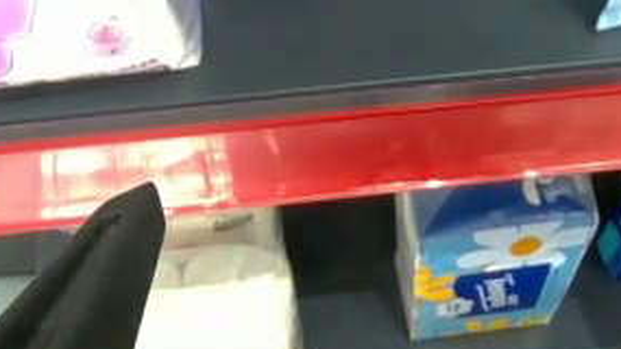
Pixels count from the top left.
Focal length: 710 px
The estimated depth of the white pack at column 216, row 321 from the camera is 55 centimetres.
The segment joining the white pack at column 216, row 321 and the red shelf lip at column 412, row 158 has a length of 30 centimetres.
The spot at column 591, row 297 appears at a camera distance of 68 centimetres.
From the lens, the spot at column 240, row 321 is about 55 centimetres away.
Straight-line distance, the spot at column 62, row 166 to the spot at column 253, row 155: 8 centimetres.
